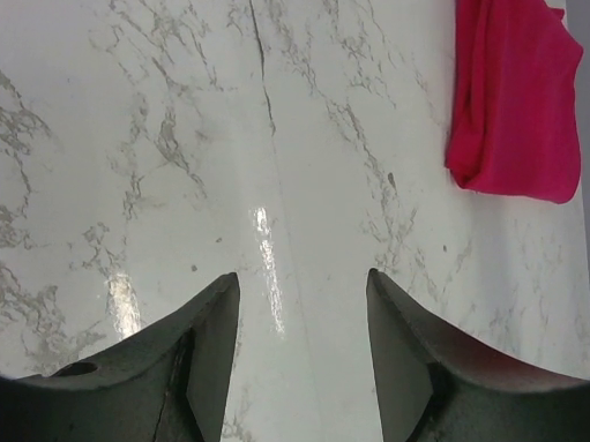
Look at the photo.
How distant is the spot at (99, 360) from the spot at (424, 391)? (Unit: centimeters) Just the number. 5.7
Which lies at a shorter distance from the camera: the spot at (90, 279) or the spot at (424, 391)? spot at (424, 391)
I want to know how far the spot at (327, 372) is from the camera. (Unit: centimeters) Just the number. 32.5
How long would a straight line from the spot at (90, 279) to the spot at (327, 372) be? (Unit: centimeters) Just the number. 17.8
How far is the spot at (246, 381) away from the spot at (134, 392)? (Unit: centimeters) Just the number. 23.5
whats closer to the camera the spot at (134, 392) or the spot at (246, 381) spot at (134, 392)
